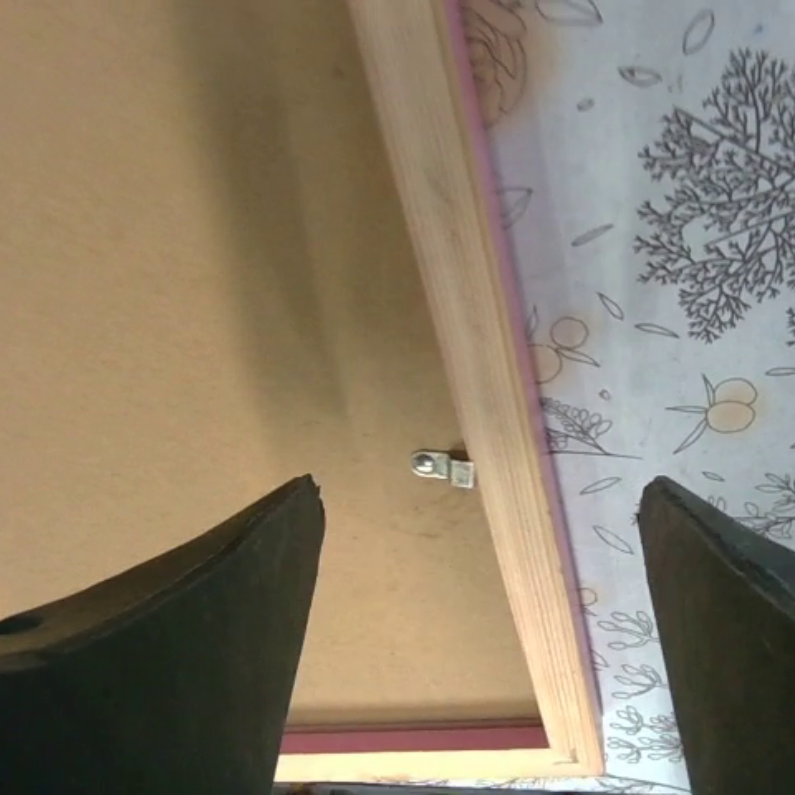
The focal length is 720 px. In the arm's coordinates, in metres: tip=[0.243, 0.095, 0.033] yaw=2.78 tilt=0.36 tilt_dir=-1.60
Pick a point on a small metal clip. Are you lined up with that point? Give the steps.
Small metal clip: at (433, 464)
Where the gripper would land: (488, 446)
Error right in the image: about -0.014 m
Error up in the image: about -0.009 m
Image right, in the arm's axes = (cos(yaw), sin(yaw)) = (cos(2.78), sin(2.78)) = (-0.935, 0.354)
Image up, in the arm's axes = (-sin(yaw), cos(yaw)) = (-0.354, -0.935)
Move = error right * image right + error up * image up = -0.014 * (-0.935, 0.354) + (-0.009) * (-0.354, -0.935) = (0.016, 0.003) m
Goal = tip + move = (0.243, 0.095) + (0.016, 0.003) = (0.259, 0.098) m
Distance to move = sqrt(0.016^2 + 0.003^2) = 0.016 m
Lined up (within 0.02 m)? 0.016 < 0.02, so yes
